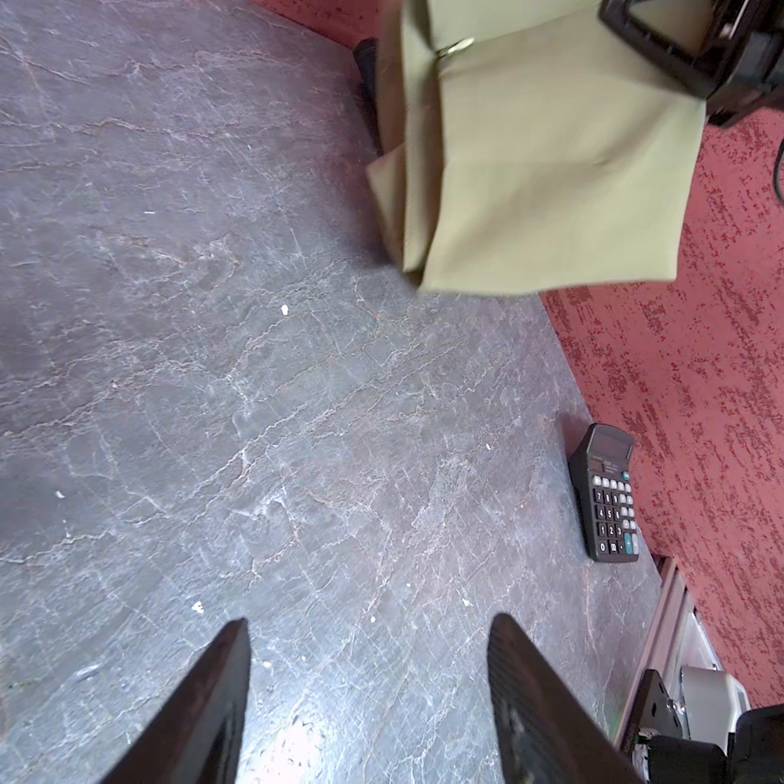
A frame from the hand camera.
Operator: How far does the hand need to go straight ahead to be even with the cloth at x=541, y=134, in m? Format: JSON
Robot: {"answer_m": 0.247}
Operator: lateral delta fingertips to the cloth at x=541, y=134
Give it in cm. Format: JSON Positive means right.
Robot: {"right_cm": 11.0}
